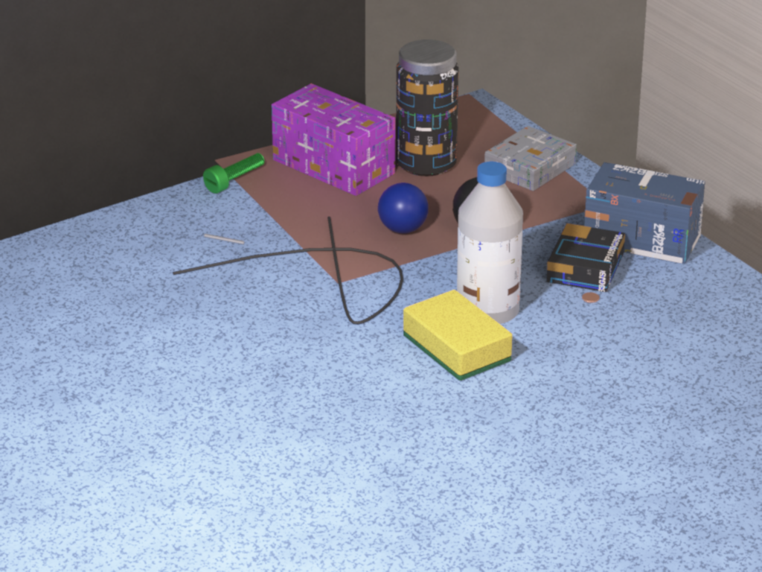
**From where this photo was taken, how far away is the coin at (590, 297), in cm? Don't use digits.**
two hundred forty-nine centimetres

**Could you estimate how far the spot at pixel (705, 233) is from the camera, in cm? Don't use digits.**
three hundred six centimetres

**What distance is the bolt at (222, 176) from the camera at, in cm? Don't use digits.**
two hundred sixty-seven centimetres

